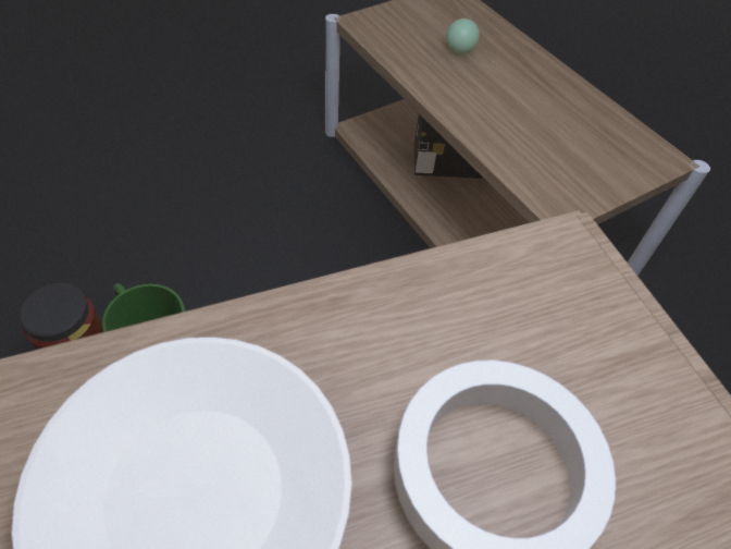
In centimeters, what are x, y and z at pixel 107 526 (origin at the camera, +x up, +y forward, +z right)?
(-11.9, 28.4, -12.3)

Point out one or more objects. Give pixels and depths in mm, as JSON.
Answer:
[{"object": "ball", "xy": [462, 36], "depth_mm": 783}]

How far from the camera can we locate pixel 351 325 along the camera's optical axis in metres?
0.36

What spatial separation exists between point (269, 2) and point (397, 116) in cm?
45.0

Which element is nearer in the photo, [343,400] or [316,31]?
[343,400]

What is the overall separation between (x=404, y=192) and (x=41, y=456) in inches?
27.68

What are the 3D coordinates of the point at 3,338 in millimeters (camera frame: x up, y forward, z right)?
(-80, 752, -457)

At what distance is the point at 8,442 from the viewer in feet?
1.01

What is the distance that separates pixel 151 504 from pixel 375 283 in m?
0.18

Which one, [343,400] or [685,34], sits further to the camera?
[685,34]

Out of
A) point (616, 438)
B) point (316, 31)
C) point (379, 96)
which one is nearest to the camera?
point (616, 438)

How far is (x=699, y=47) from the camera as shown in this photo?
1224 mm

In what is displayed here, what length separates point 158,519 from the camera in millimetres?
288

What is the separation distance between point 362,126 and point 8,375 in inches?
30.07

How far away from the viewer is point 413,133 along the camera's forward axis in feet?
3.29

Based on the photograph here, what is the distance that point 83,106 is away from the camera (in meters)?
1.03

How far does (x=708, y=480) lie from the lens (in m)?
0.32

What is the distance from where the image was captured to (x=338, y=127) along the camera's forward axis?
100.3 cm
